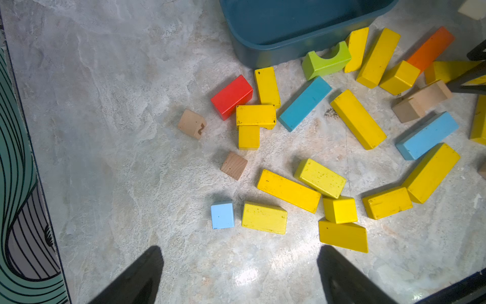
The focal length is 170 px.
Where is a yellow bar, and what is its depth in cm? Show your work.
Pixel: (276, 185)
Edge pixels: (260, 178), (318, 204)
Size in pixels = √((318 − 260)² + (204 − 178)²) = 64 px
Physical size ≈ 8.9 cm
Depth = focal length × physical size ÷ size in pixels = 170 × 8.9 ÷ 64 = 23.6 cm
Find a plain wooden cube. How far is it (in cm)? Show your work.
Pixel: (191, 126)
Edge pixels: (187, 134), (197, 114)
Size in pixels = √((197 − 187)² + (134 − 114)²) = 22 px
Physical size ≈ 3.1 cm
Depth = focal length × physical size ÷ size in pixels = 170 × 3.1 ÷ 22 = 24.0 cm
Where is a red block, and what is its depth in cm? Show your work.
Pixel: (235, 95)
Edge pixels: (216, 110), (249, 84)
Size in pixels = √((249 − 216)² + (110 − 84)²) = 42 px
Physical size ≈ 5.9 cm
Depth = focal length × physical size ÷ size in pixels = 170 × 5.9 ÷ 42 = 23.9 cm
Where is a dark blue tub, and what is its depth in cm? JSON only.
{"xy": [277, 30], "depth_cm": 28.2}
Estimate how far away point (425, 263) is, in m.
0.25
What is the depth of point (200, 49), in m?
0.28
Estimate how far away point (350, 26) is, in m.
0.23
